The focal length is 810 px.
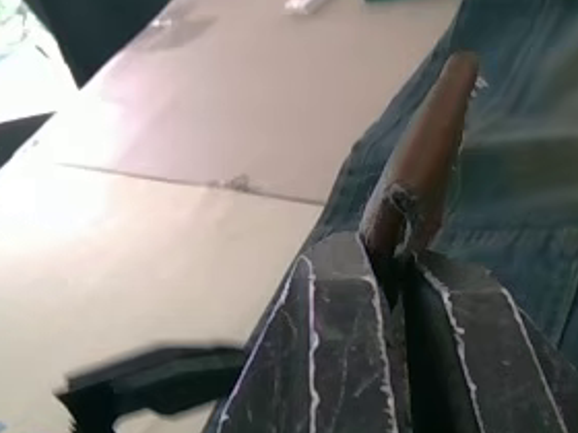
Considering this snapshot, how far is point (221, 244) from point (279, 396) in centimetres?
44.1

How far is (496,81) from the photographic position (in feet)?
1.545

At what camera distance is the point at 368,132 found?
0.499 m

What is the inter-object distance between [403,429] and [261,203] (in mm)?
456

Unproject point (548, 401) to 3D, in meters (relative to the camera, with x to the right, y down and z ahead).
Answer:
(0.021, 0.015, 0.065)

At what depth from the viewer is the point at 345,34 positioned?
631 millimetres

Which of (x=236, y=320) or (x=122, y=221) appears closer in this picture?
(x=236, y=320)

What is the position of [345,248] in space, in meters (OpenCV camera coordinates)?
(0.006, 0.004, 0.089)

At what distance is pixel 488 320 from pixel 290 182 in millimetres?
443

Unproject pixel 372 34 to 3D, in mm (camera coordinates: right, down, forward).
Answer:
(64, -137, 607)

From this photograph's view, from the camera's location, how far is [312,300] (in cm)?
7.7

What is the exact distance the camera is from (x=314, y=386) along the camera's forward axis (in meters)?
0.066

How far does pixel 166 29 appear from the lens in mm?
865

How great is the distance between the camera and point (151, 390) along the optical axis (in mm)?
249

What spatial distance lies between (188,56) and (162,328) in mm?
372

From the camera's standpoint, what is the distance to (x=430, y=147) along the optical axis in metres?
0.092

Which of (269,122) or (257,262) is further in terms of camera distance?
(269,122)

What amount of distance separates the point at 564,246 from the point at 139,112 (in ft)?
1.549

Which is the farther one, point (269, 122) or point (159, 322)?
point (269, 122)

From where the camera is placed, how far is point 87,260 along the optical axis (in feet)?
1.892

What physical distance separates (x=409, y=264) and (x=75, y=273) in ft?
1.669
